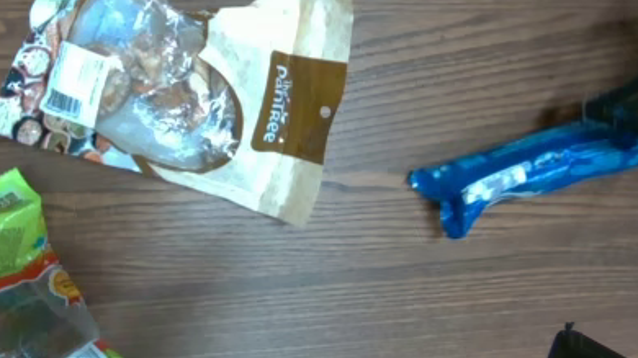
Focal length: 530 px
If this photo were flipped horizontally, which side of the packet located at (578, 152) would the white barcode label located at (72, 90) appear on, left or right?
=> right
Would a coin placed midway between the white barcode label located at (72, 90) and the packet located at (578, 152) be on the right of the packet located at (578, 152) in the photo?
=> no
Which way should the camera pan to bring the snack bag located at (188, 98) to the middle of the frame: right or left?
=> left
